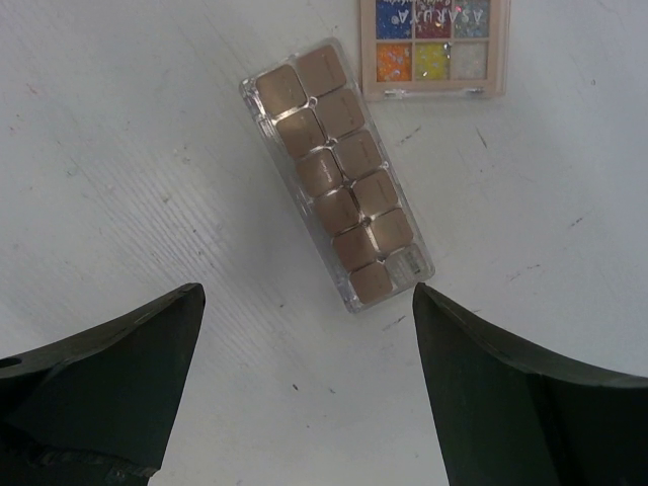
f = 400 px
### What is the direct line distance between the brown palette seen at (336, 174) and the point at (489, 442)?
Around 138 mm.

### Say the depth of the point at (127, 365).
Approximately 93 mm.

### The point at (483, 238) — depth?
Roughly 220 mm from the viewpoint.

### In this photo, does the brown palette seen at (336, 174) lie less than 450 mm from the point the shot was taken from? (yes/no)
Yes.

